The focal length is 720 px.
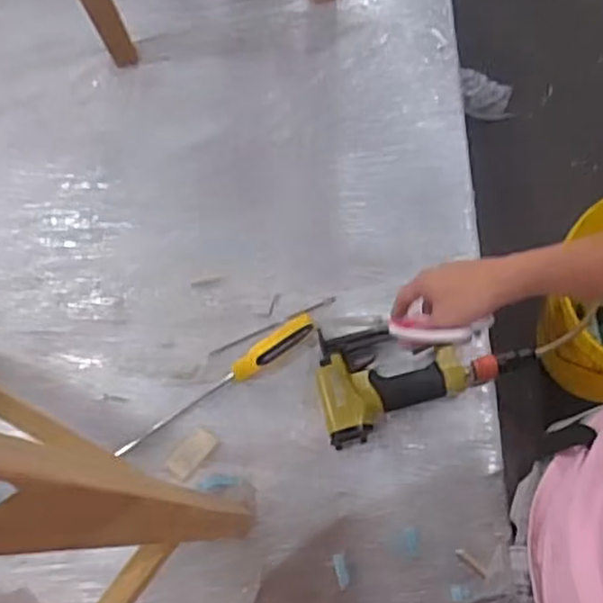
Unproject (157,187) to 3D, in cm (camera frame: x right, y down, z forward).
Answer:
(-17.9, -14.0, 96.5)

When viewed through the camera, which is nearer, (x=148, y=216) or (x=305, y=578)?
(x=305, y=578)

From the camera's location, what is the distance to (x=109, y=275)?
0.938 meters

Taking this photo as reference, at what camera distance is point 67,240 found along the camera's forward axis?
3.137ft

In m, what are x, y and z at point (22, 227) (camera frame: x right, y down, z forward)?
(-0.346, -0.088, 0.969)

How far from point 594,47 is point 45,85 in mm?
1220

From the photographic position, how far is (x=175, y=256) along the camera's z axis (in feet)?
3.073

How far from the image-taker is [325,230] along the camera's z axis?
0.928 meters

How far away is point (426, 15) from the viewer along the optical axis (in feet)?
3.327

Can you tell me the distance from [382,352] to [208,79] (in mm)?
443

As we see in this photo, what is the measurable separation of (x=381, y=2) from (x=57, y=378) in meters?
0.657

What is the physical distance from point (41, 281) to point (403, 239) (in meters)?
0.453

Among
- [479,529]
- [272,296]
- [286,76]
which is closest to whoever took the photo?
[479,529]

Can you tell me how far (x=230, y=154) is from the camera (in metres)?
0.979

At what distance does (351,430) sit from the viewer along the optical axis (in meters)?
0.800

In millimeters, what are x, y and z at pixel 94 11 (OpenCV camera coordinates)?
(-251, -356, 980)

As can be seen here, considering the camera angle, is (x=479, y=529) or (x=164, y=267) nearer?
(x=479, y=529)

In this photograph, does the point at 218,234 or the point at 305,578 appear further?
the point at 218,234

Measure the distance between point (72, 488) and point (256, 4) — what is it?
2.258ft

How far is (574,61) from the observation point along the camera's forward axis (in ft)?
5.465

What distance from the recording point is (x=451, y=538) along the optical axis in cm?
78.4

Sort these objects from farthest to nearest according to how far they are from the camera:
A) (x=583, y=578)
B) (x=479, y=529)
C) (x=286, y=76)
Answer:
(x=286, y=76), (x=479, y=529), (x=583, y=578)

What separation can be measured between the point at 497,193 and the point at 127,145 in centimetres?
91.2
